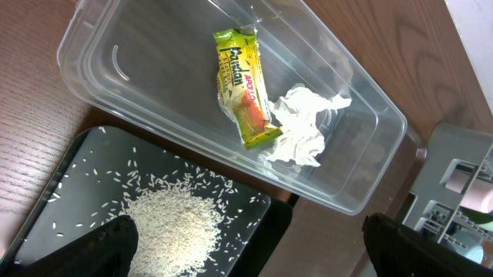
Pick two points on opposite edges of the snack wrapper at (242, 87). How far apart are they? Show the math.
Real size ≈ 12.8 cm
Edge pixels: (228, 29), (257, 146)
Apparent size = √((257 − 228)² + (146 − 29)²) = 121 px
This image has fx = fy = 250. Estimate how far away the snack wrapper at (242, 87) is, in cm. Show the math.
Depth = focal length × real size / apparent size = 250 × 12.8 / 121 = 26.4 cm
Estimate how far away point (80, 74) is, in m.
0.211
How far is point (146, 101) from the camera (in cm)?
24.6
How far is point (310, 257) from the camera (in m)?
0.454
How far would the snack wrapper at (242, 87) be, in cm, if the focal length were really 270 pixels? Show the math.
Depth = focal length × real size / apparent size = 270 × 12.8 / 121 = 28.6 cm
